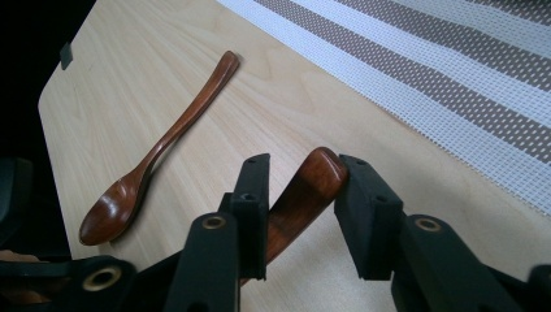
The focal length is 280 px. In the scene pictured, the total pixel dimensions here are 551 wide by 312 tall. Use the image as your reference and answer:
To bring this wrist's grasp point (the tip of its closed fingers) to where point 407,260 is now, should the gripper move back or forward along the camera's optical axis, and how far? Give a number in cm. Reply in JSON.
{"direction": "back", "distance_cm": 4.8}

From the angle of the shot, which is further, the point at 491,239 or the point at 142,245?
the point at 142,245

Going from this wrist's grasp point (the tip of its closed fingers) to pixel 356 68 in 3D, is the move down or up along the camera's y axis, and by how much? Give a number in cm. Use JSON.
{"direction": "up", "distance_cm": 5.3}

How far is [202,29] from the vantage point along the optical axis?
234 mm

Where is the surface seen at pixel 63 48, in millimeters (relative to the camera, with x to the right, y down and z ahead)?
(-306, -155, 404)

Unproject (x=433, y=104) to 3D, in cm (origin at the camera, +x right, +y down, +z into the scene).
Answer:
(7.0, -2.3, 12.5)

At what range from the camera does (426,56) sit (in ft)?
0.431

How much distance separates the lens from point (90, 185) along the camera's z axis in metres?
0.268

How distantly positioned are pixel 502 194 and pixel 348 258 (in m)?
0.065

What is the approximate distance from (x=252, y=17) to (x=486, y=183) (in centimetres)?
17.6

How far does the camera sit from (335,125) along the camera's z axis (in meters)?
0.148

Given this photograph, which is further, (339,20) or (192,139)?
(192,139)

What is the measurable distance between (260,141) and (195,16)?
14.5cm

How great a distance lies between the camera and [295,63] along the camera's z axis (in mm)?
172

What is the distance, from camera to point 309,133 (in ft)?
0.508

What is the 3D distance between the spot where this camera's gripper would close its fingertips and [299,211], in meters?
0.026

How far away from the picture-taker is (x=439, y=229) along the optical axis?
65 mm

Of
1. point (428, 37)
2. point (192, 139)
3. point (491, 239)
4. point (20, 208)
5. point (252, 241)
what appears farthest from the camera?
point (20, 208)

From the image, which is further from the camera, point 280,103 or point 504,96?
point 280,103

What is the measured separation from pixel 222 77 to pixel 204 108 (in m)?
0.026

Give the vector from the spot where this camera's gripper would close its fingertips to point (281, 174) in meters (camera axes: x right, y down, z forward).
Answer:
(-0.005, 0.004, 0.046)

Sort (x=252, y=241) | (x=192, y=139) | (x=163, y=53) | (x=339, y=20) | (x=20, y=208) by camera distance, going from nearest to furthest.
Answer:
(x=252, y=241)
(x=339, y=20)
(x=192, y=139)
(x=163, y=53)
(x=20, y=208)

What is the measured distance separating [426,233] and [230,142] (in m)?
0.139

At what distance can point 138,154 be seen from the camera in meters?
0.238

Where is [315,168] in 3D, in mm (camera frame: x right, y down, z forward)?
(12, 4, 87)

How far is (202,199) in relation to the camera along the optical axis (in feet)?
0.609

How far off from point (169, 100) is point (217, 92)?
0.181ft
